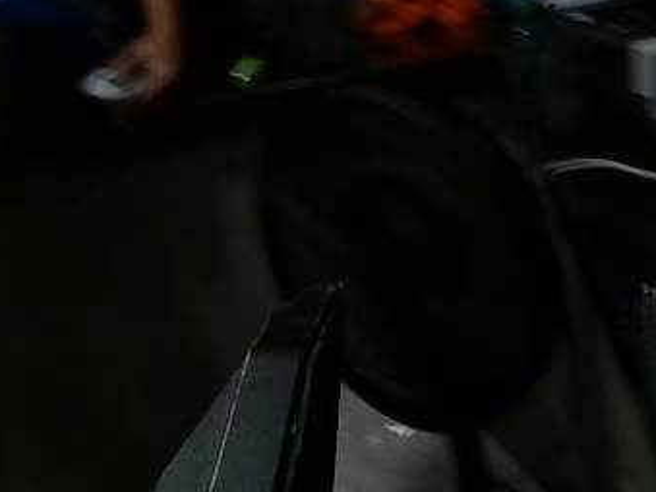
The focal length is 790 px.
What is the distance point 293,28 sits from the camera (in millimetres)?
1078

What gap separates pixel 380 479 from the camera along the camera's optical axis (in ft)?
3.042

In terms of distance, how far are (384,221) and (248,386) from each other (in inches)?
24.51

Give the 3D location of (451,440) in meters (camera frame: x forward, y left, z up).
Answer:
(0.927, -0.147, -0.227)

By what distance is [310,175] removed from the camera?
755mm

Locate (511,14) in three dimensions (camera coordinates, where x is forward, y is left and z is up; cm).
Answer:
(95.8, -23.2, 29.2)

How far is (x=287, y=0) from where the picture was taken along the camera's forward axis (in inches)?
42.54

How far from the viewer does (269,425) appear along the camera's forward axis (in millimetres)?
81

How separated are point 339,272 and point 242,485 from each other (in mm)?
688

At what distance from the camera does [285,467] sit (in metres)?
0.076

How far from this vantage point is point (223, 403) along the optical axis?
3.36 inches

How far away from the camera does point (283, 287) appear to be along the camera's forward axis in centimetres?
81.5

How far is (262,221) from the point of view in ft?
2.695

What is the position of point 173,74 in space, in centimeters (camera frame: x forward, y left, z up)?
(99.6, 18.9, 21.4)
